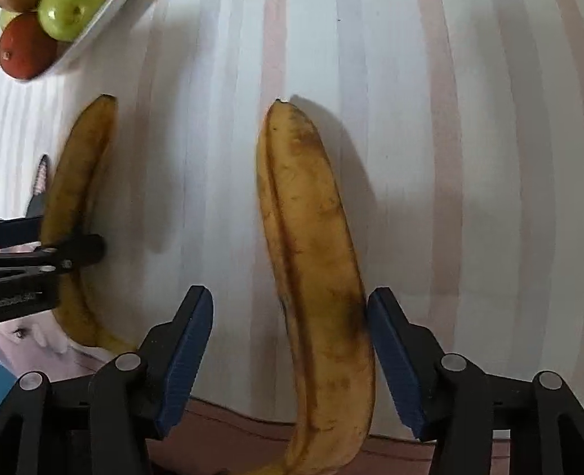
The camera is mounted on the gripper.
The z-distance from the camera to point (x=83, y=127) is 0.161 meters.
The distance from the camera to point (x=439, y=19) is 0.124 meters.
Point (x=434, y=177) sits 0.130 meters from the camera.
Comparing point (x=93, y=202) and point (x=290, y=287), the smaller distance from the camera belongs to point (x=290, y=287).
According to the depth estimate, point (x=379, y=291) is 0.108 meters from the camera.
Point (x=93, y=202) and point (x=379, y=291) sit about 0.178 meters from each other.
